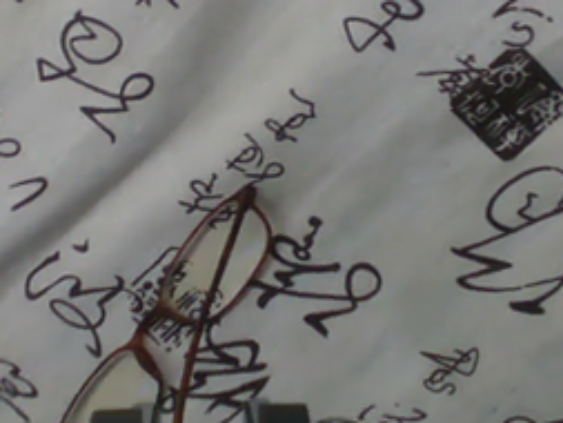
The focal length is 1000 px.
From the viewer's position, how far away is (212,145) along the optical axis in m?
0.348

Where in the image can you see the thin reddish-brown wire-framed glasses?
(201, 272)

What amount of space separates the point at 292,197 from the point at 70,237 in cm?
8.2

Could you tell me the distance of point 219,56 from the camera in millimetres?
342

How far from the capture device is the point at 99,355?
368 millimetres

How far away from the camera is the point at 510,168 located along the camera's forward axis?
345 mm

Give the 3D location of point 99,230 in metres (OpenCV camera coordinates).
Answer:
(-0.065, 0.007, 0.358)

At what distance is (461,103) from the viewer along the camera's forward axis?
34.1cm

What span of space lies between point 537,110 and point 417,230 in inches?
2.23

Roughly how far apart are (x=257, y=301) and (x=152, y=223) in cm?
4.6

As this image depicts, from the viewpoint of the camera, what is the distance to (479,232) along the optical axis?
0.350 m

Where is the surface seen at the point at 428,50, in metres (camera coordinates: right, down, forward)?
(0.049, -0.054, 0.337)

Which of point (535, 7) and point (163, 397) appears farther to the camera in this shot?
point (163, 397)

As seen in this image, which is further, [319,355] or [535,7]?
[319,355]

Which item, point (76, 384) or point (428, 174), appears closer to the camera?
point (428, 174)

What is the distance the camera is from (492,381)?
1.180 ft

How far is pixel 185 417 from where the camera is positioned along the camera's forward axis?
14.56 inches

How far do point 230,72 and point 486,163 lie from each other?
9.2 centimetres
